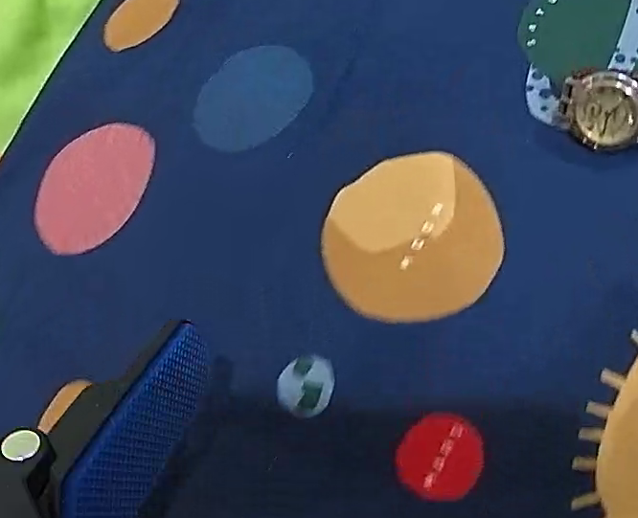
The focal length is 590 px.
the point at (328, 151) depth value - 0.166 metres.
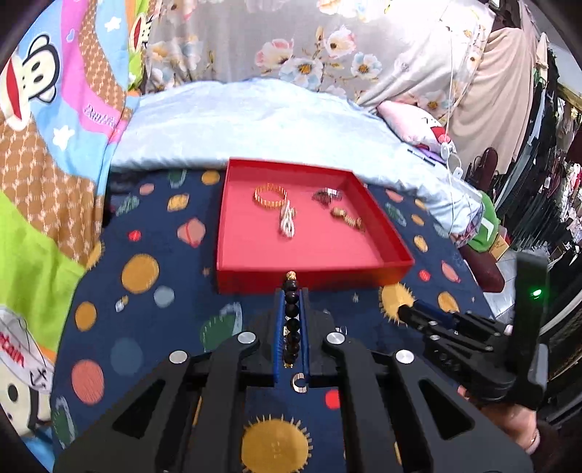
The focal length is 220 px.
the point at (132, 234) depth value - 0.264 metres.
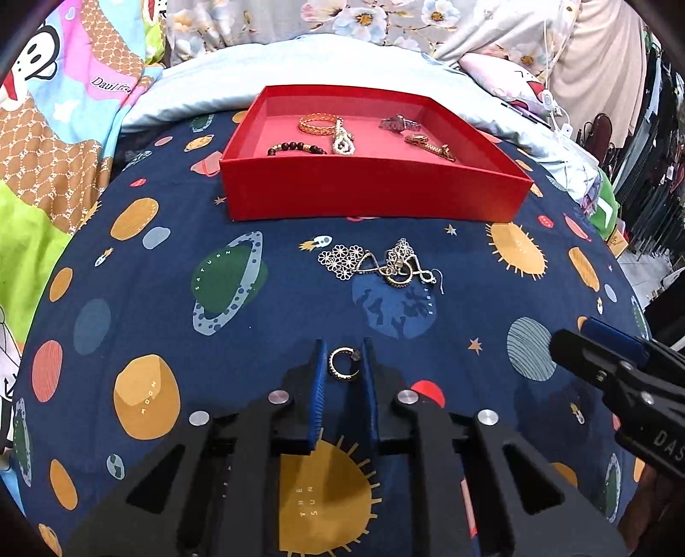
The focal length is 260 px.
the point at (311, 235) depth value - 0.173 metres.
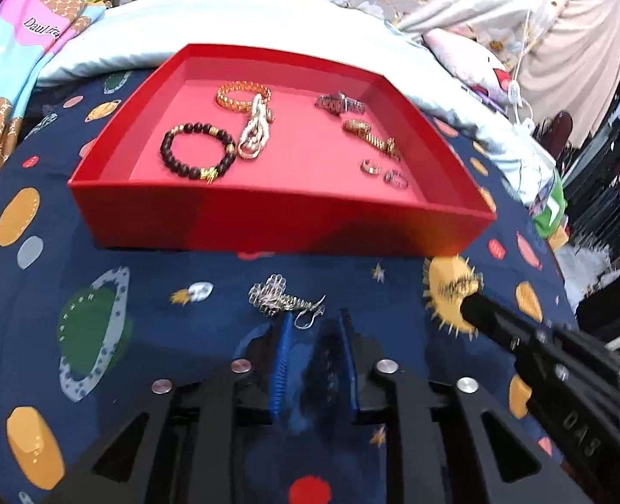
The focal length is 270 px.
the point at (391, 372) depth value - 0.076 metres.
